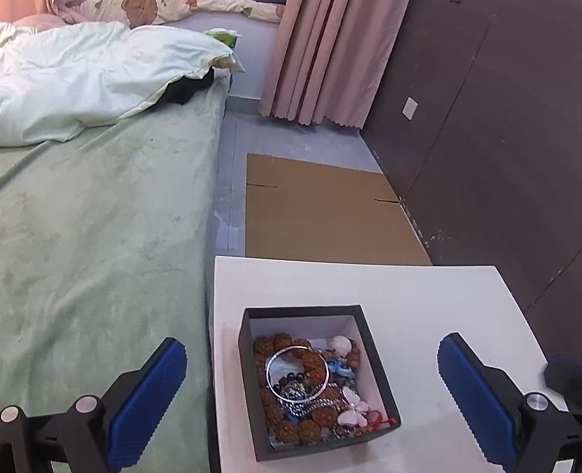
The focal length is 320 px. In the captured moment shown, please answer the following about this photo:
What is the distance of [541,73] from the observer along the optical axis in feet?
2.09

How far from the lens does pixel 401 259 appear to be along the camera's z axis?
1.14 m

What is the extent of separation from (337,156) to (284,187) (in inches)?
18.32

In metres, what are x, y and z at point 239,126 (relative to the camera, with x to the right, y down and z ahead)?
(-0.280, -0.595, 1.637)

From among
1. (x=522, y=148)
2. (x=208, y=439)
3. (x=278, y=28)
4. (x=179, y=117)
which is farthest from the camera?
(x=278, y=28)

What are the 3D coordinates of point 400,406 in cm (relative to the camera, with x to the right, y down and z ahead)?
(10.8, 17.1, 27.4)

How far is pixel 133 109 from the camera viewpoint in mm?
557

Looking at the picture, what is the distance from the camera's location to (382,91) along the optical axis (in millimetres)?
1620

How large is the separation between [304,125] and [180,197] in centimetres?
152.6

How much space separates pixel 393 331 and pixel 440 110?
3.718ft

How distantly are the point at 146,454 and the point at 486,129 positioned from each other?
1180 millimetres

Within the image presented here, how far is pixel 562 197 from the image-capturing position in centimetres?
60.8

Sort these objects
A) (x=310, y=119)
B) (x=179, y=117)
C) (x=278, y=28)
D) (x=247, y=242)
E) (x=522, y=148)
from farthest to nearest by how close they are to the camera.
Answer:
(x=310, y=119)
(x=278, y=28)
(x=247, y=242)
(x=522, y=148)
(x=179, y=117)

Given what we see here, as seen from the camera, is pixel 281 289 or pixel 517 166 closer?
pixel 281 289

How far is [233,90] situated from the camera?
1.66 meters

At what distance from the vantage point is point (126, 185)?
423 mm

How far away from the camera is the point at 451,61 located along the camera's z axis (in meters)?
1.05

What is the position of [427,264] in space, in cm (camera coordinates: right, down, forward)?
(52.5, 10.9, 114.7)

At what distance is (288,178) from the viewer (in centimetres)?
136.0

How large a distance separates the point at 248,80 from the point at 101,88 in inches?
49.31

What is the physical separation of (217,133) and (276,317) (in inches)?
19.19

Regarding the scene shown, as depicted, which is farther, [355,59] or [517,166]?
[355,59]

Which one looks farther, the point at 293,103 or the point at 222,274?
the point at 293,103
